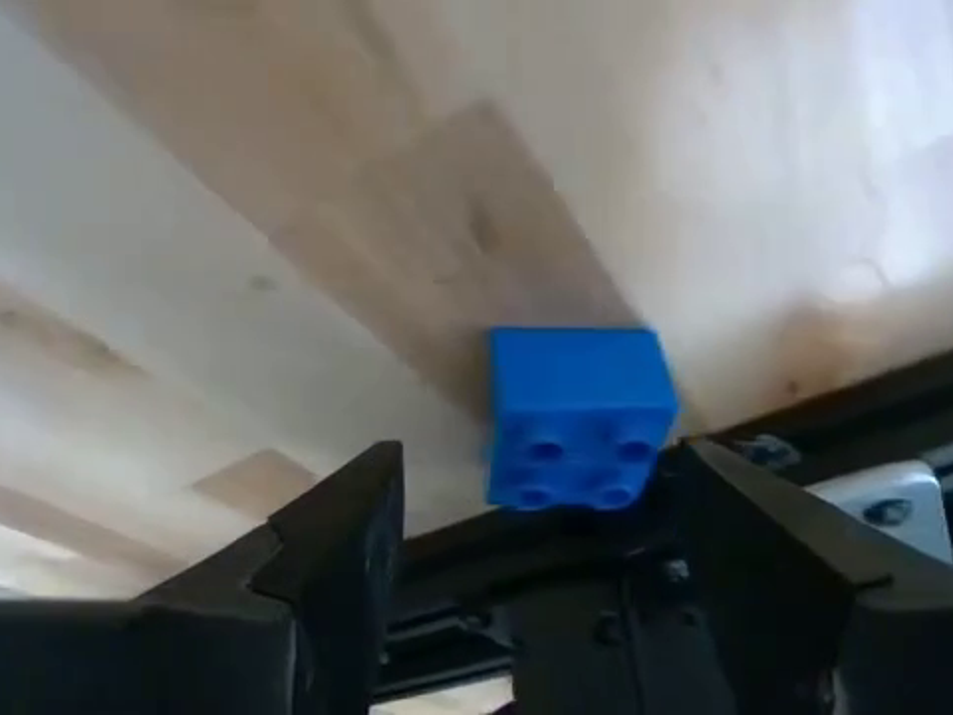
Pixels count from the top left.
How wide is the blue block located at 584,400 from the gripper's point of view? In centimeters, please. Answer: Around 3.4 cm.
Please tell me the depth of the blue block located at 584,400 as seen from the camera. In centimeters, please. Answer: Around 11.6 cm.
